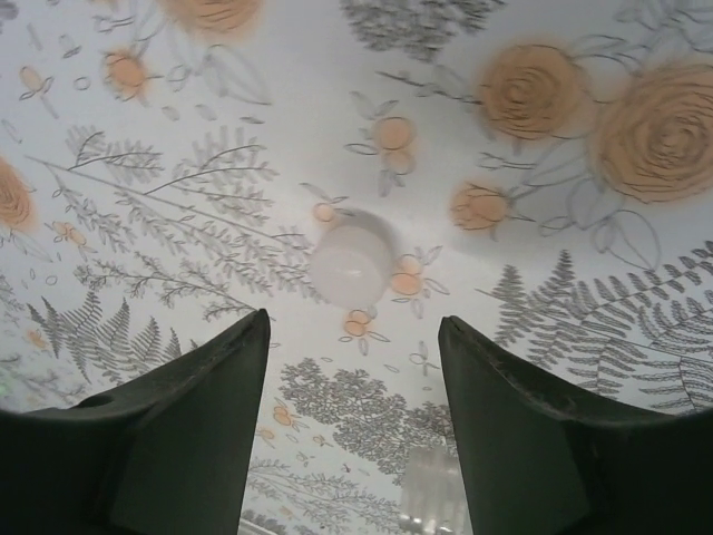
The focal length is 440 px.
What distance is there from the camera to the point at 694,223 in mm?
133

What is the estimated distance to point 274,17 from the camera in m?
0.137

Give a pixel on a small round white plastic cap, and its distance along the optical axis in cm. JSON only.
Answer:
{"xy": [351, 264], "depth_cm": 17.9}

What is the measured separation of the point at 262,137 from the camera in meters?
0.161

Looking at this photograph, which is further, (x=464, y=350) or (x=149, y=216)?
(x=149, y=216)

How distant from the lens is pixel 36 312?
0.910 ft

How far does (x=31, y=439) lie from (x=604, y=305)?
0.166 meters

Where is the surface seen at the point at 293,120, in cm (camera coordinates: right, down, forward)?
(-2.3, -5.1, 15.4)

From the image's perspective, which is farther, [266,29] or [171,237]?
[171,237]

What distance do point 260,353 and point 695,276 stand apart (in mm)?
143

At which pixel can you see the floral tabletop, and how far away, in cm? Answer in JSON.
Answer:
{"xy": [579, 279], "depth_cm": 15.5}

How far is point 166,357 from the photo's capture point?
0.261m

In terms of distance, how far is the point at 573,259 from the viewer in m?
0.151

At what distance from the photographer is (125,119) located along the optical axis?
175mm

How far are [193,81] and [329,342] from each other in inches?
4.93

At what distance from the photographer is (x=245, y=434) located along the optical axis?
119mm

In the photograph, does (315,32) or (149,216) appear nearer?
(315,32)

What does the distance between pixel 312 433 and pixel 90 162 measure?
0.184m

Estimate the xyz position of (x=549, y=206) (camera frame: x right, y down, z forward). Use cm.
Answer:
(6.3, -1.9, 14.4)
